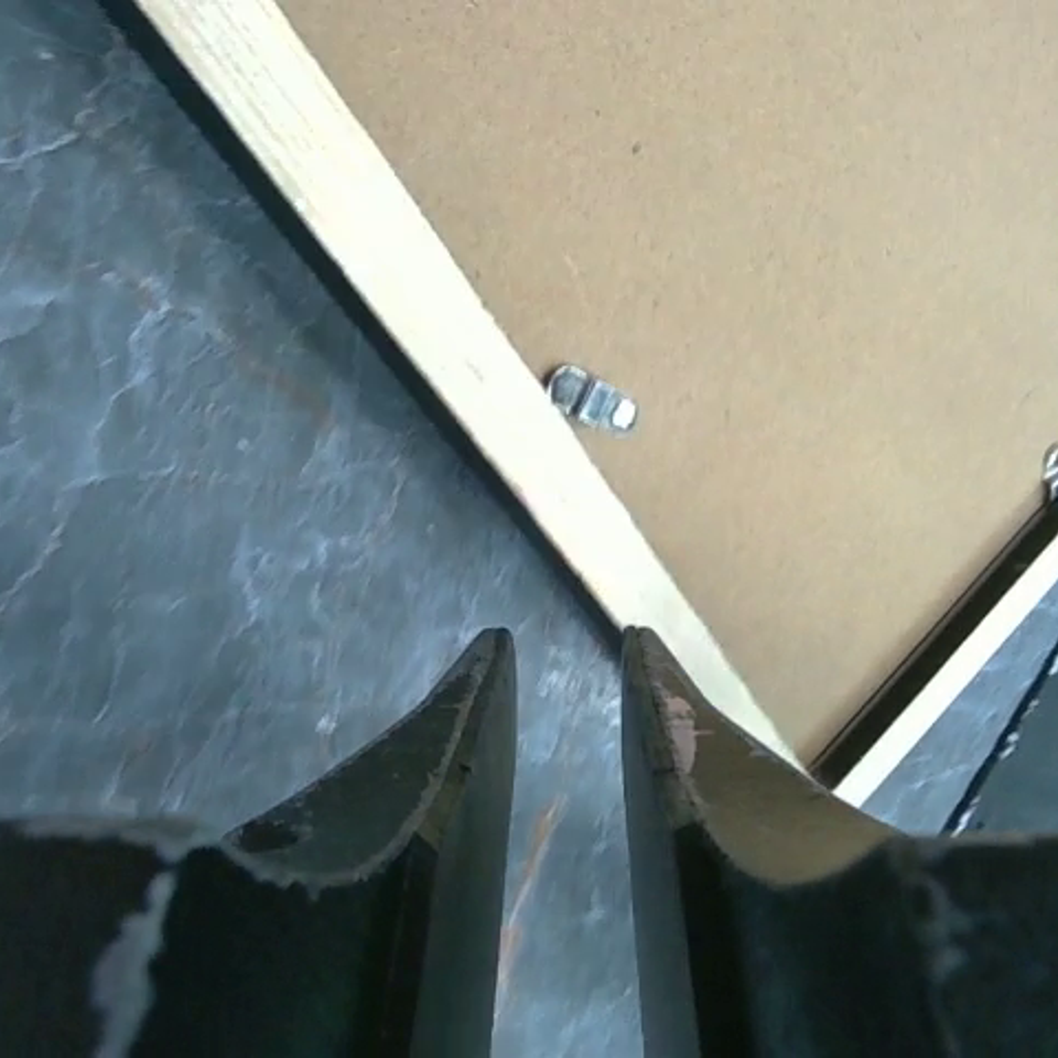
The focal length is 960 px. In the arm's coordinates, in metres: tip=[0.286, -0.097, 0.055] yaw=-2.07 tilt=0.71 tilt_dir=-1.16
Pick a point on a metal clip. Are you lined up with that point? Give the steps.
Metal clip: at (591, 402)
Where the gripper would land, going straight down: (456, 558)
Gap right in the picture ≈ 0.024 m
Gap up in the picture ≈ 0.031 m
Picture right, in the arm's axes = (cos(yaw), sin(yaw)) = (cos(-2.07), sin(-2.07)) = (-0.479, -0.878)
Picture up, in the arm's axes = (-sin(yaw), cos(yaw)) = (0.878, -0.479)
Move = gap right * picture right + gap up * picture up = 0.024 * (-0.479, -0.878) + 0.031 * (0.878, -0.479) = (0.016, -0.036) m
New position = tip + move = (0.286, -0.097) + (0.016, -0.036) = (0.302, -0.133) m
Distance to move = sqrt(0.016^2 + (-0.036)^2) = 0.039 m
Lined up (within 0.02 m)? 0.039 >= 0.02, so no
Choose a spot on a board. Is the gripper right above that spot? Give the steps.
Board: at (876, 221)
Where the gripper would land, going straight down: (456, 558)
Gap right in the picture ≈ 0.096 m
Gap up in the picture ≈ 0.062 m
Picture right, in the arm's axes = (cos(yaw), sin(yaw)) = (cos(-2.07), sin(-2.07)) = (-0.479, -0.878)
Picture up, in the arm's axes = (-sin(yaw), cos(yaw)) = (0.878, -0.479)
Move = gap right * picture right + gap up * picture up = 0.096 * (-0.479, -0.878) + 0.062 * (0.878, -0.479) = (0.008, -0.114) m
New position = tip + move = (0.286, -0.097) + (0.008, -0.114) = (0.294, -0.211) m
Distance to move = sqrt(0.008^2 + (-0.114)^2) = 0.114 m
Lined up (within 0.02 m)? 0.114 >= 0.02, so no
